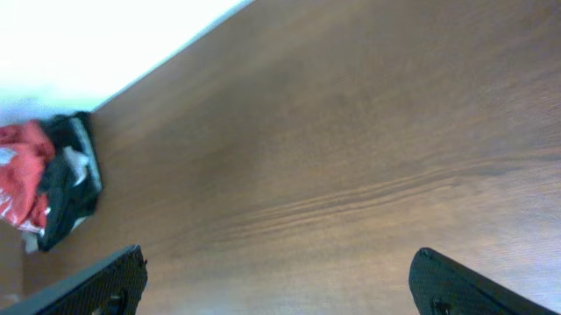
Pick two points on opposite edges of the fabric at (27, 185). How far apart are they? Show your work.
Physical span ≈ 25.1 cm
Edge pixels: (27, 122), (27, 230)
Apparent span = 230 - 122 = 108 px
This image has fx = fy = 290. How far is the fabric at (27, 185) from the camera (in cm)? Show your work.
Depth = focal length × physical span / apparent span = 290 × 25.1 / 108 = 67.4 cm
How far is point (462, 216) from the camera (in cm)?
33.6
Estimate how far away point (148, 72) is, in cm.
67.1
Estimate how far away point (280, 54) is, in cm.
50.2
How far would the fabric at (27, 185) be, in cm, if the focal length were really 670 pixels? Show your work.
Depth = focal length × physical span / apparent span = 670 × 25.1 / 108 = 155.7 cm
